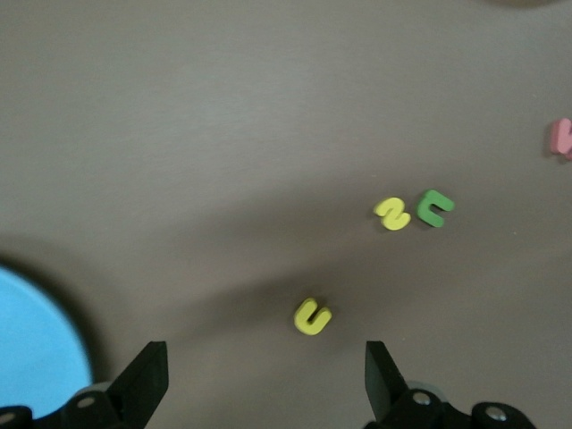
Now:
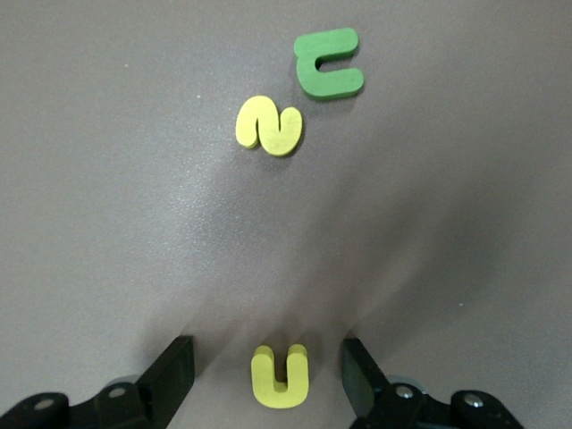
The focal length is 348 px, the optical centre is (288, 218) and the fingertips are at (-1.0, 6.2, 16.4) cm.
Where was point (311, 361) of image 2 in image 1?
[331, 319]
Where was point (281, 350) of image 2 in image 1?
[318, 306]
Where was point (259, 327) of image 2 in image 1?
[317, 289]
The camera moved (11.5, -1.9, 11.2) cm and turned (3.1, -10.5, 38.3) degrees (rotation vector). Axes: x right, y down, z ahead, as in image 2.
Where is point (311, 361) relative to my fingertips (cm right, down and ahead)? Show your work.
Match in image 1: (331, 319)
Lens distortion: small
Without the rotation = (331, 319) rotated by (-3.1, 10.5, -38.3) degrees = (459, 271)
Parallax in x = 459 - 311 = 148 px
Pixels from centre = 459 - 288 = 171 px
Depth = (focal length * move right - pixels from centre * move ahead) / parallax = (348 * 11.5 - 171 * 11.2) / 148 = (4002 - 1915.2) / 148 = 2086.8 / 148 = 14.1 cm
Right of the camera = (x - centre x) * depth / focal length = (311 - 288) * 14.1 / 348 = 0.9 cm
Down from the camera = (y - centre y) * depth / focal length = (361 - 218) * 14.1 / 348 = 5.8 cm
From the fingertips = (right, down, depth) - fingertips = (0.9, 5.8, 14.1) - (-1.0, 6.2, 16.4) = (1.9, -0.4, -2.3) cm
Between the fingers? yes
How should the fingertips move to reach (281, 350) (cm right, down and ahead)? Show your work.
Match in image 1: (318, 306)
Lens distortion: small
Without the rotation = (318, 306) rotated by (-3.1, 10.5, -38.3) degrees = (438, 268)
Parallax in x = 438 - 281 = 157 px
Pixels from centre = 438 - 288 = 150 px
Depth = (focal length * move right - pixels from centre * move ahead) / parallax = (348 * 11.5 - 150 * 11.2) / 157 = (4002 - 1680) / 157 = 2322 / 157 = 14.8 cm
Right of the camera = (x - centre x) * depth / focal length = (281 - 288) * 14.8 / 348 = -0.3 cm
Down from the camera = (y - centre y) * depth / focal length = (350 - 218) * 14.8 / 348 = 5.6 cm
From the fingertips = (right, down, depth) - fingertips = (-0.3, 5.6, 14.8) - (-1.0, 6.2, 16.4) = (0.7, -0.6, -1.6) cm
Between the fingers? yes
